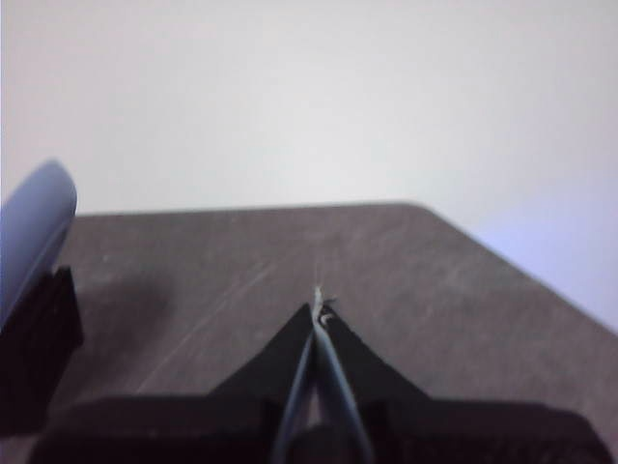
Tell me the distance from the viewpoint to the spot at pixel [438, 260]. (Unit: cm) Roughly 61.0 cm.
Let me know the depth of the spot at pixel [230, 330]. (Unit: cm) Roughly 43.8 cm.
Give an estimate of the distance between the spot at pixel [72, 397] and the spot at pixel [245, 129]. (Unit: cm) Roughly 50.4 cm.
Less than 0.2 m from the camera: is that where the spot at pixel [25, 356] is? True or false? False.
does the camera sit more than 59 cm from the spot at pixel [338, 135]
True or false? True.
